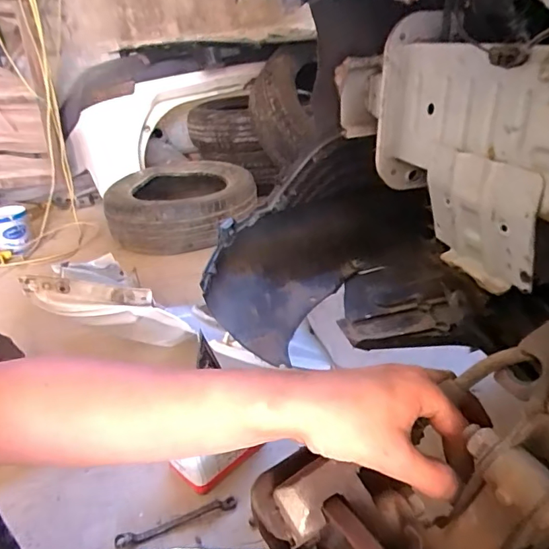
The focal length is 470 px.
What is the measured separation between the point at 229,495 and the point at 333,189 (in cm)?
57.0

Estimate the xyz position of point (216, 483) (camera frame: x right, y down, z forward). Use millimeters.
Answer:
(-99, 354, 784)

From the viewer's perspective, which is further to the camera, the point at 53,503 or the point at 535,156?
the point at 53,503

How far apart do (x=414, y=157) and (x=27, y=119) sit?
6.140 feet

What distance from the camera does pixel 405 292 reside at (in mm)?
773

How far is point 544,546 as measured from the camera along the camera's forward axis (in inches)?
11.32

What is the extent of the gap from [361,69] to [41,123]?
5.660 feet

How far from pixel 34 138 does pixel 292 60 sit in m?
1.188

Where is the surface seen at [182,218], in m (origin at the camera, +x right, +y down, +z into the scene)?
(-0.321, -0.194, 1.627)

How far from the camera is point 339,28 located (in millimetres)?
903

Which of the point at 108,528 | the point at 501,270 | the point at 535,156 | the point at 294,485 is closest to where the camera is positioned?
the point at 294,485

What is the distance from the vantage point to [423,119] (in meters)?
0.686

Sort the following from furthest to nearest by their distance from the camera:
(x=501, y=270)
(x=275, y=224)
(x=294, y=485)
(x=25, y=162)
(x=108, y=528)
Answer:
(x=25, y=162) → (x=275, y=224) → (x=108, y=528) → (x=501, y=270) → (x=294, y=485)

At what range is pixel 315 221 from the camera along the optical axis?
95.1 cm

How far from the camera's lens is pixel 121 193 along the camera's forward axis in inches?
71.47

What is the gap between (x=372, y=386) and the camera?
288mm

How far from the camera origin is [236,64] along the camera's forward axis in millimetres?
2057

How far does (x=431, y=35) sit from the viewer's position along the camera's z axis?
2.196ft

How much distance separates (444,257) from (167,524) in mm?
600

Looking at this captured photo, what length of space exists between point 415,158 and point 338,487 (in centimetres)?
55.9

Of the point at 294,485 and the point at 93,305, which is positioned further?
the point at 93,305

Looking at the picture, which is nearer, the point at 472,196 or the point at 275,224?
the point at 472,196

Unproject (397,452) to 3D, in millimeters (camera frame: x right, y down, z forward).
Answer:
(71, 103, 272)
